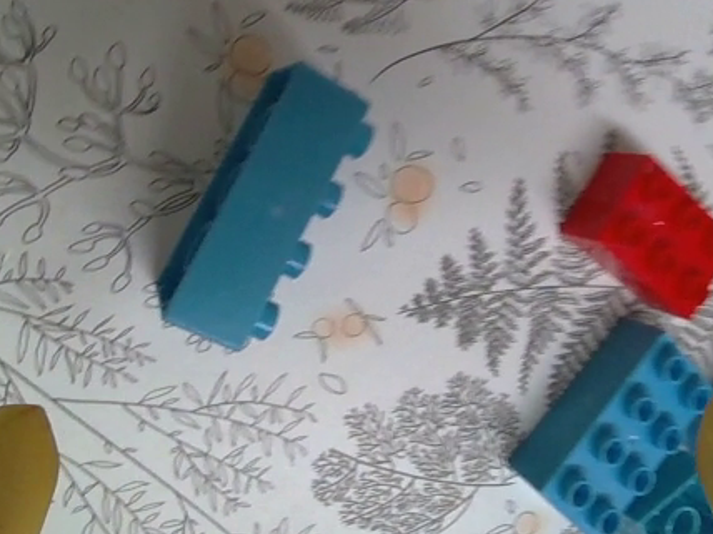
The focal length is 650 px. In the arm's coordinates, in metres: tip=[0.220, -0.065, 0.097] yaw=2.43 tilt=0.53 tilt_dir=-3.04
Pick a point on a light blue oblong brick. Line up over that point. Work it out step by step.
Light blue oblong brick: pixel (267, 208)
Where the gripper would land: (278, 324)
Offset right in the image ≈ -0.002 m
Offset up in the image ≈ 0.027 m
Image right, in the arm's axes = (cos(yaw), sin(yaw)) = (cos(2.43), sin(2.43)) = (-0.757, 0.653)
Image up, in the arm's axes = (-sin(yaw), cos(yaw)) = (-0.653, -0.757)
Move = offset right × image right + offset up × image up = -0.002 × (-0.757, 0.653) + 0.027 × (-0.653, -0.757) = (-0.016, -0.022) m
Goal = tip + move = (0.220, -0.065) + (-0.016, -0.022) = (0.204, -0.087) m
Distance to move = √((-0.016)² + (-0.022)²) = 0.027 m
Lined up before the move (within 0.02 m)? 0.027 ≥ 0.02, so no
